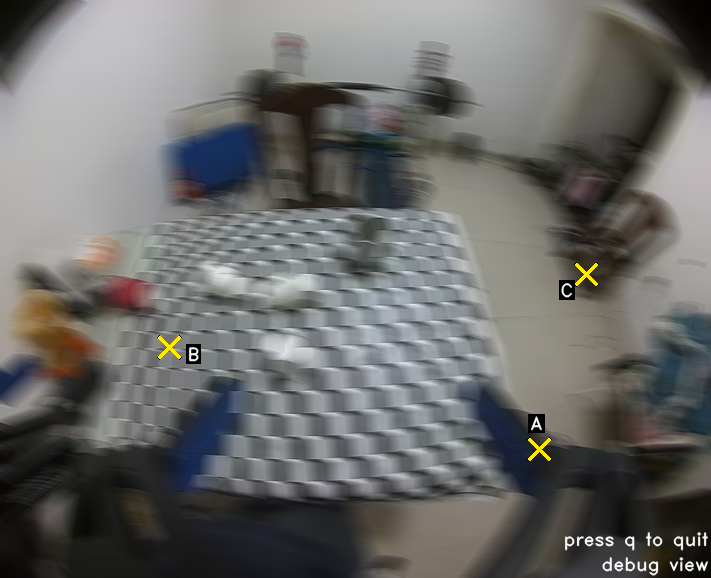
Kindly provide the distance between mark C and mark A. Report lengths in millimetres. 2509mm.
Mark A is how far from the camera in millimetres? 64mm.
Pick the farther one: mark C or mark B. Mark C.
